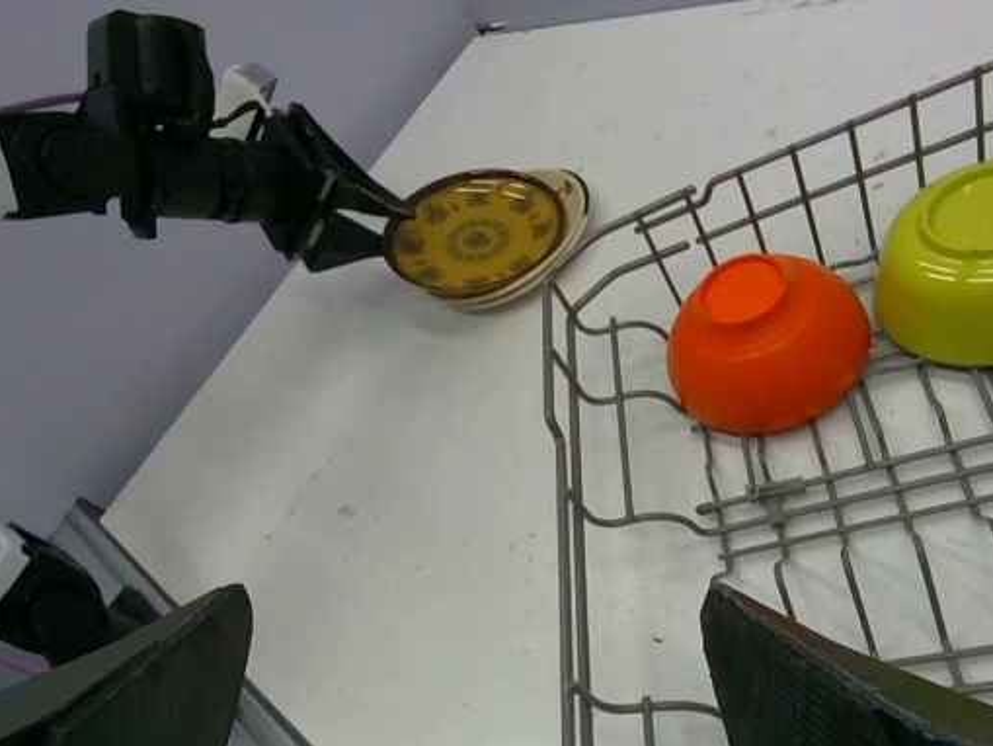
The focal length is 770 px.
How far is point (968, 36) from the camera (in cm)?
50.8
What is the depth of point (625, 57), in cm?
71.0
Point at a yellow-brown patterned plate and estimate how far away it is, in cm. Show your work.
Location: (486, 225)
Edges: (387, 258), (563, 206)
Apparent span = √((563 - 387)² + (258 - 206)²) = 184 px
Physical span ≈ 14.7 cm
Distance = focal length × physical span / apparent span = 770 × 14.7 / 184 = 61.5 cm
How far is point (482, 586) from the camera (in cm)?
48.4
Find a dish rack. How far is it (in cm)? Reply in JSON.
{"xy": [912, 526], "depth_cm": 36.5}
